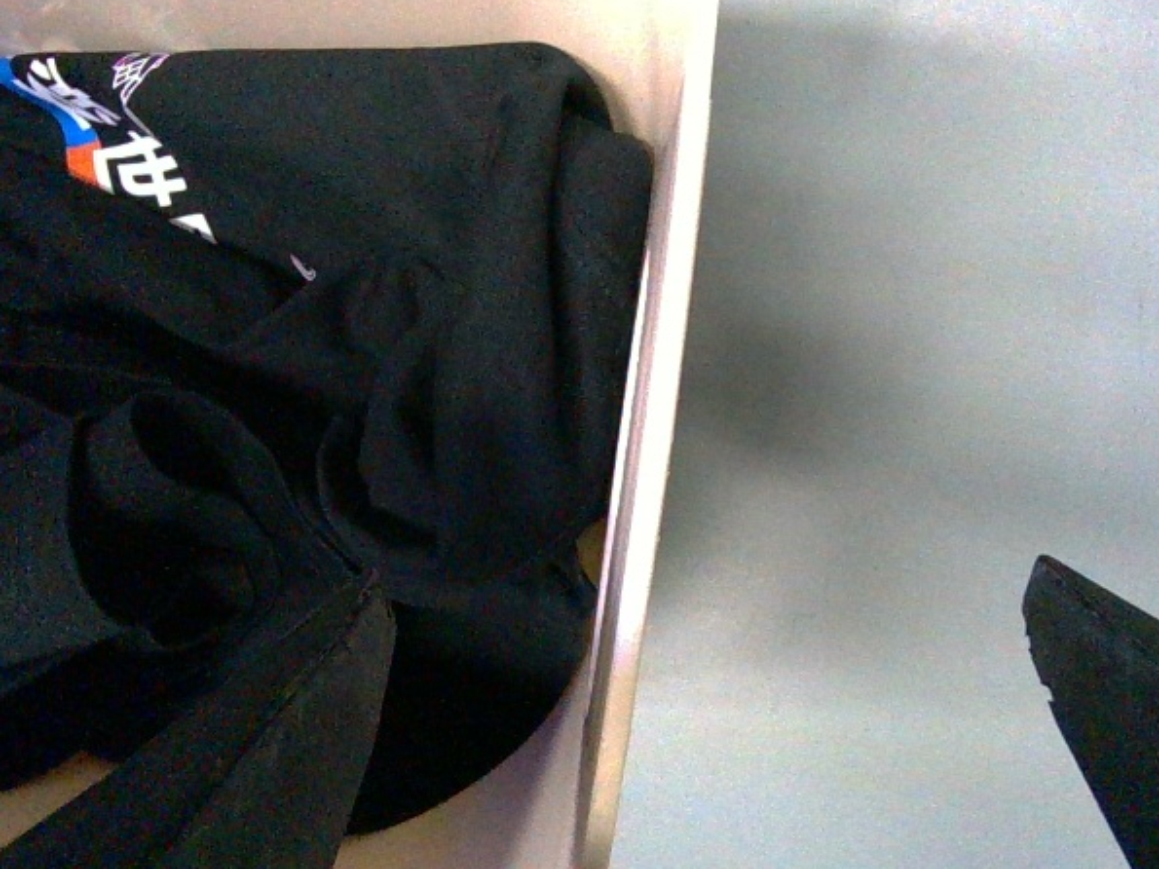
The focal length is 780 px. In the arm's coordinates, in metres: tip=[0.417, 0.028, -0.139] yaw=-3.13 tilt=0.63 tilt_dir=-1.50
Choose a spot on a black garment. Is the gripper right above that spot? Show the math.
Black garment: pixel (396, 273)
Spot straight below the gripper: (663, 521)
Gap right in the image ~ -0.095 m
Gap up in the image ~ 0.086 m
Image right, in the arm's axes = (cos(yaw), sin(yaw)) = (cos(-3.13), sin(-3.13)) = (-1.000, -0.012)
Image up, in the arm's axes = (-sin(yaw), cos(yaw)) = (0.012, -1.000)
Move = gap right * image right + gap up * image up = -0.095 * (-1.000, -0.012) + 0.086 * (0.012, -1.000) = (0.096, -0.085) m
Goal = tip + move = (0.417, 0.028) + (0.096, -0.085) = (0.513, -0.057) m
Distance to move = sqrt(0.096**2 + (-0.085)**2) = 0.128 m
Lined up (within 0.02 m)? 0.128 >= 0.02, so no
